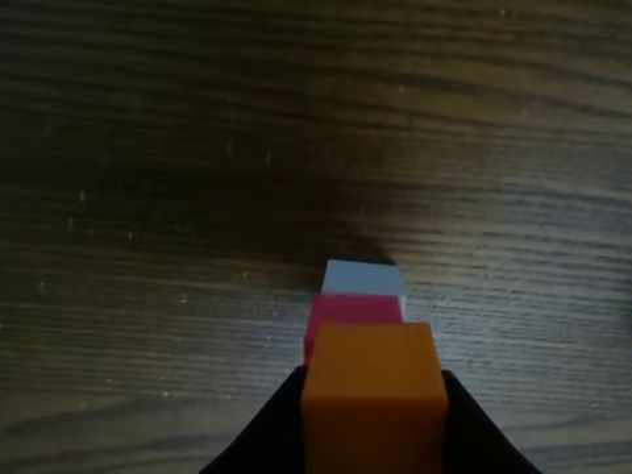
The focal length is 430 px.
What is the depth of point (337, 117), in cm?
14.2
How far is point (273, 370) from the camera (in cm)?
16.7
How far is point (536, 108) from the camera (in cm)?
14.3
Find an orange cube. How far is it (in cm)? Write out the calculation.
Position in the image: (373, 394)
Endpoints: (302, 398), (447, 398)
Apparent size = 447 - 302 = 145 px
Real size ≈ 2.7 cm
Depth = focal length · real size / apparent size = 430 · 2.7 / 145 = 8.0 cm
